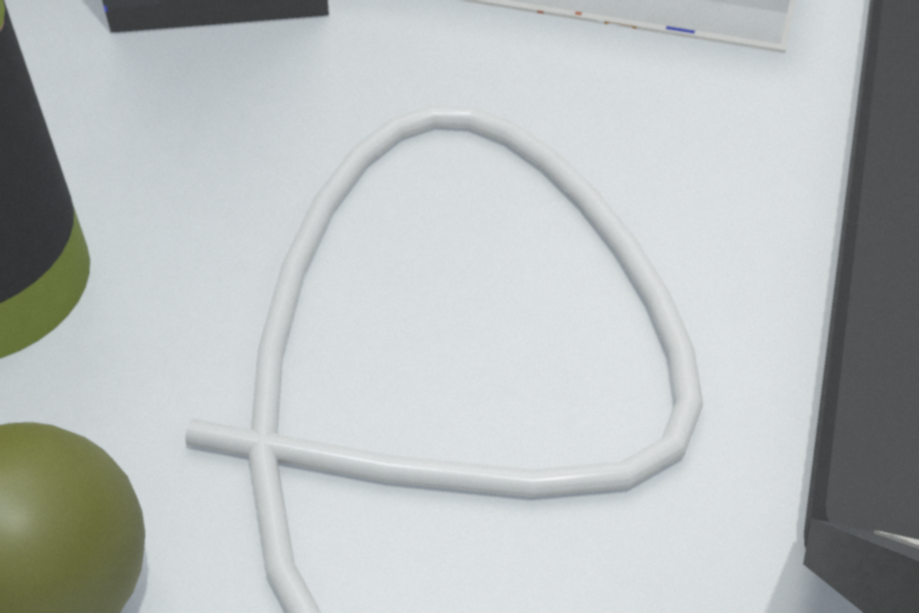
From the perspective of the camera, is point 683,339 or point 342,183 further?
point 342,183

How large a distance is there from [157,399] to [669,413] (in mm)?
101

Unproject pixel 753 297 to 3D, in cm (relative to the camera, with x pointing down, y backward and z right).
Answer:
(-0.2, -27.6, 6.1)

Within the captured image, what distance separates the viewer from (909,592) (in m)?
0.13

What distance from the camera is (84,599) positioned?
0.674 ft

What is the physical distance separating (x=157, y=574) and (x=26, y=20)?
0.17 m

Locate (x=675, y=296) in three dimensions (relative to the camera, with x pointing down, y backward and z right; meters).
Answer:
(-0.002, -0.276, 0.045)

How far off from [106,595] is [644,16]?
0.654ft

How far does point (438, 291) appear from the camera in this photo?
10.95 inches

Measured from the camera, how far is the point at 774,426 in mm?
255

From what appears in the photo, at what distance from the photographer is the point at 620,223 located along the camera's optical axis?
0.928 ft

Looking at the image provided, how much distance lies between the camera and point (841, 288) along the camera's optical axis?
0.26 metres

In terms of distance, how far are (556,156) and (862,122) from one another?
68mm

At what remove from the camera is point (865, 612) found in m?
0.15

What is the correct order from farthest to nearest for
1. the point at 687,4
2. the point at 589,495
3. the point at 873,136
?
the point at 687,4 → the point at 873,136 → the point at 589,495

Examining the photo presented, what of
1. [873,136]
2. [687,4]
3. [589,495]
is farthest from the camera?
[687,4]

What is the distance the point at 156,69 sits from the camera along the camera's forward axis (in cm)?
32.7

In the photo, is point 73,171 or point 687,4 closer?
point 73,171

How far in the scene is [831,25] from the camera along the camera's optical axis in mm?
333

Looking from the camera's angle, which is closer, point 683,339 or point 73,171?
point 683,339

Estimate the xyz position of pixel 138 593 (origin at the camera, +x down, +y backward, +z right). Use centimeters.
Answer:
(5.1, -23.4, -5.7)

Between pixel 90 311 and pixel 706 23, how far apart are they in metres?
0.16
